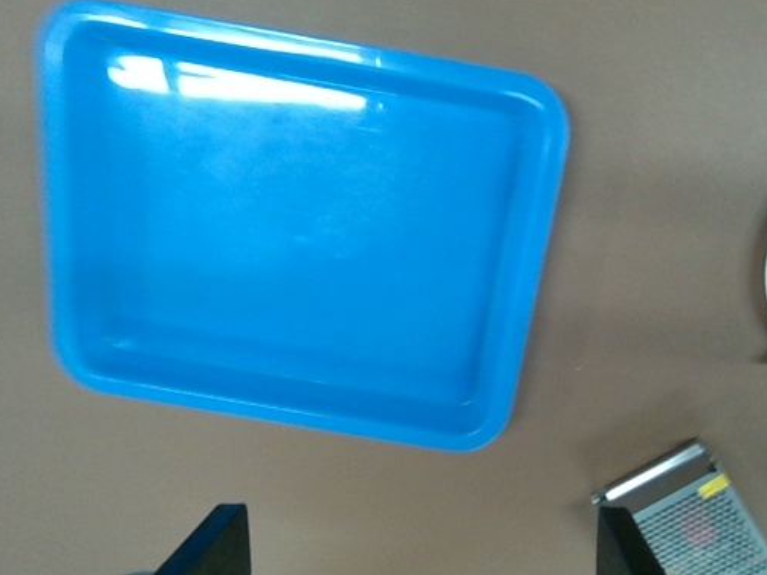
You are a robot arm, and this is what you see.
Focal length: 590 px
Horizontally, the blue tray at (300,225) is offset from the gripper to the left.
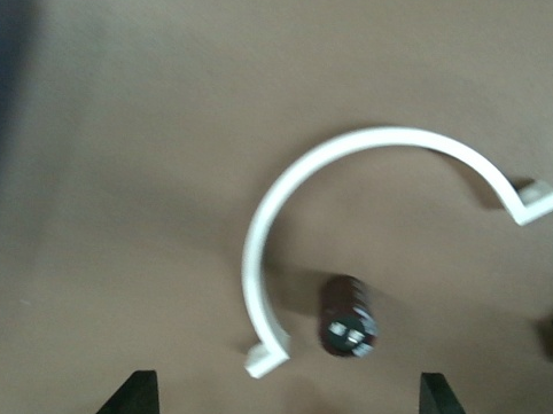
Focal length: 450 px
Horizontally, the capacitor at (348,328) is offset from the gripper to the right.
